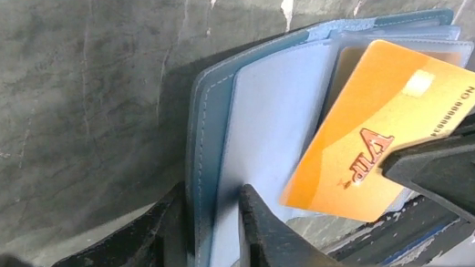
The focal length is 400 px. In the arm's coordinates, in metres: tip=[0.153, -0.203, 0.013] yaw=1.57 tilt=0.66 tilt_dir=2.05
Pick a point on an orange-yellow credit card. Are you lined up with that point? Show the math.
Orange-yellow credit card: at (407, 97)
Spot straight below the gripper: (214, 188)
Error right in the picture ≈ 0.075 m
Error up in the picture ≈ 0.026 m
Picture right, in the arm's axes = (cos(yaw), sin(yaw)) = (cos(1.57), sin(1.57)) = (0.001, 1.000)
Picture up, in the arm's axes = (-sin(yaw), cos(yaw)) = (-1.000, 0.001)
Move = error right · picture right + error up · picture up = 0.075 · (0.001, 1.000) + 0.026 · (-1.000, 0.001) = (-0.026, 0.075) m
Goal = tip + move = (0.153, -0.203) + (-0.026, 0.075) = (0.127, -0.128) m
Length of the move = √((-0.026)² + 0.075²) = 0.079 m
Lined up (within 0.02 m)? 0.079 ≥ 0.02, so no
